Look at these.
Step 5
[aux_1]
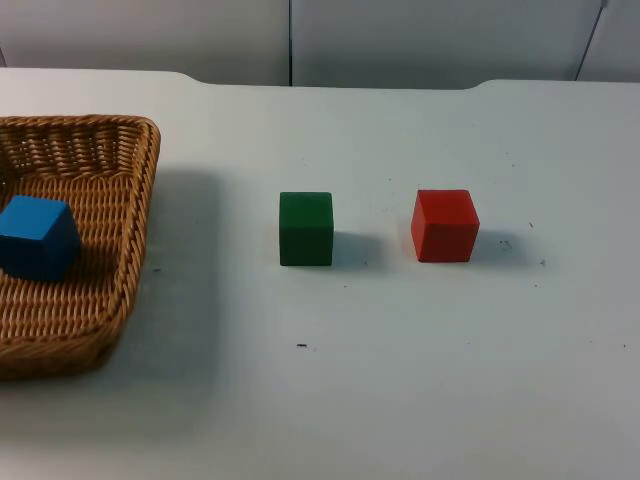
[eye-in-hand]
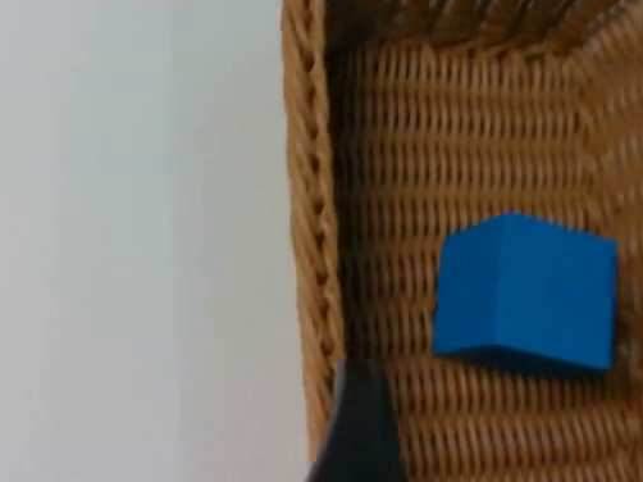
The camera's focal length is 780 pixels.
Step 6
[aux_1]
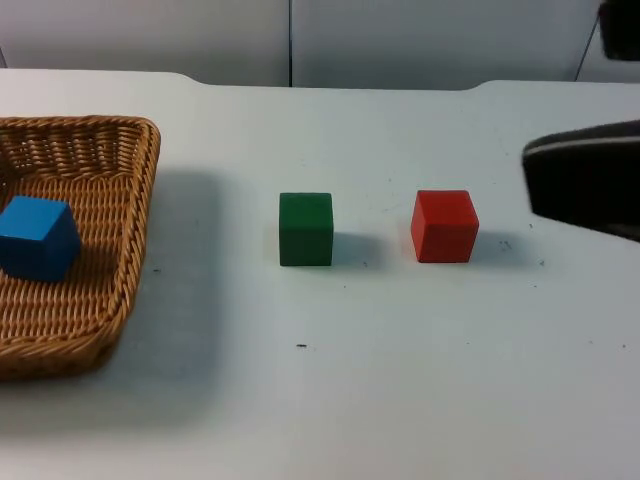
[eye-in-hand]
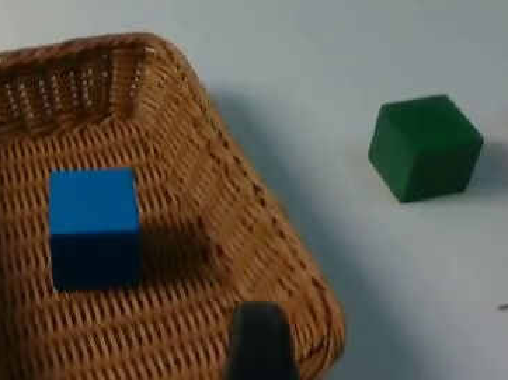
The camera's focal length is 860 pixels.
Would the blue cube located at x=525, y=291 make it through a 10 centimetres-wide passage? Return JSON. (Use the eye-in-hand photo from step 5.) {"answer": true}
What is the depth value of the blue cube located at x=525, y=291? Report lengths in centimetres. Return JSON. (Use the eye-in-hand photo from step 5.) {"answer_cm": 30.4}
